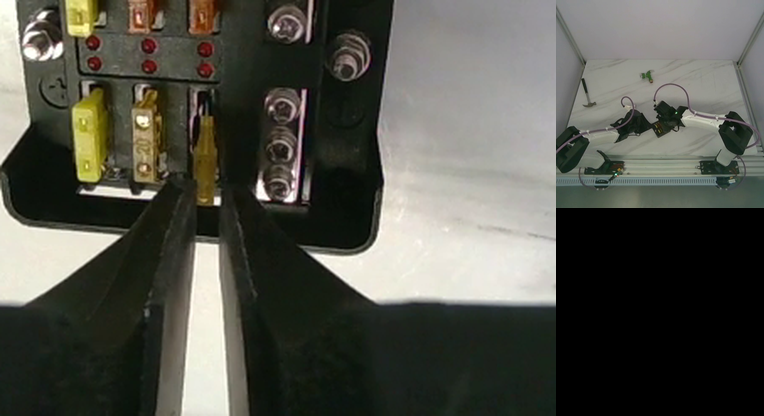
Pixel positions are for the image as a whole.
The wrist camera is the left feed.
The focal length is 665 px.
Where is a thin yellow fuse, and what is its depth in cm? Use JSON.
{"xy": [206, 159], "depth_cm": 14.6}
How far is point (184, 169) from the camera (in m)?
0.157
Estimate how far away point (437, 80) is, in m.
0.166
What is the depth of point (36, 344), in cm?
3.6
